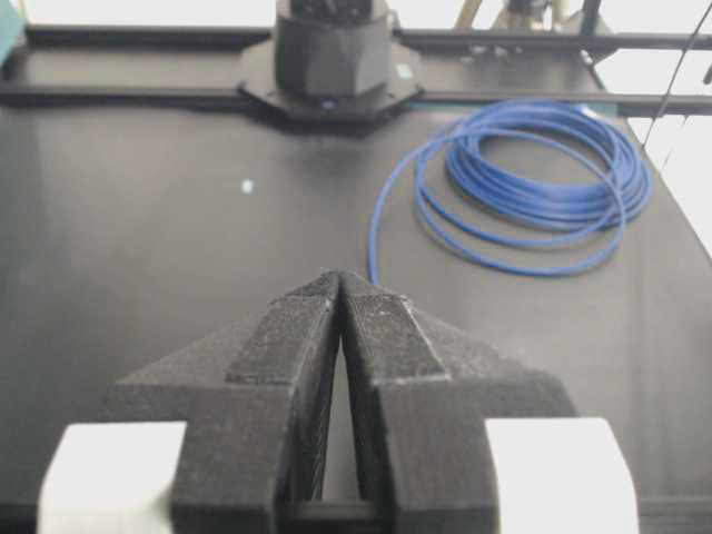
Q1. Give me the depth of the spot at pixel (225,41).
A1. About 721 mm

